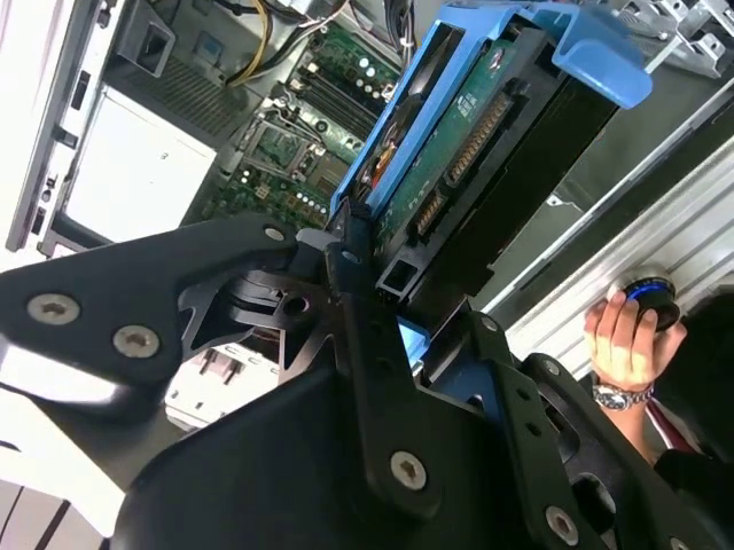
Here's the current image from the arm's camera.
### How far away does the spot at pixel (173, 348) sit from the point where this was shot? Answer in centimeters. No need to be exact. Format: JSON
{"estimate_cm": 7}

### How far does the camera sit from the spot at pixel (528, 406)? Answer in centimeters. No need to be exact. Format: JSON
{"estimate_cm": 9}

### Does the spot at pixel (679, 377) appear deeper in the image than the spot at pixel (524, 282)? Format: JSON
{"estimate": true}

### Need depth of the spot at pixel (295, 441) from the camera. Answer in centimeters. No need to be exact. Format: JSON
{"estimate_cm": 7}

### What's the depth to the spot at pixel (608, 282)? Answer in centimeters. No need to be exact. Format: JSON
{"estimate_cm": 55}

